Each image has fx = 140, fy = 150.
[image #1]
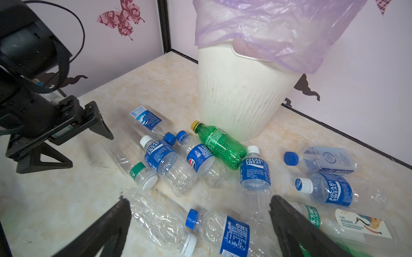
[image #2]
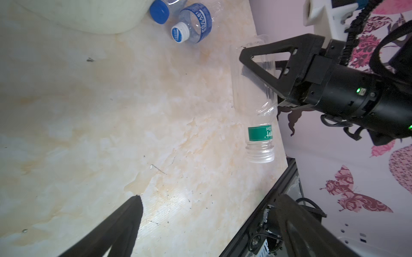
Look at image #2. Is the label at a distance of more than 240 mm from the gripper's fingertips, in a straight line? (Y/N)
N.

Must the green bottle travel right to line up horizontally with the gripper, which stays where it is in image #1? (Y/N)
N.

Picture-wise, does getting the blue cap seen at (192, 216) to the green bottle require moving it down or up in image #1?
Up.

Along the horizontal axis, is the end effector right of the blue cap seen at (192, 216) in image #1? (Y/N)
Y.

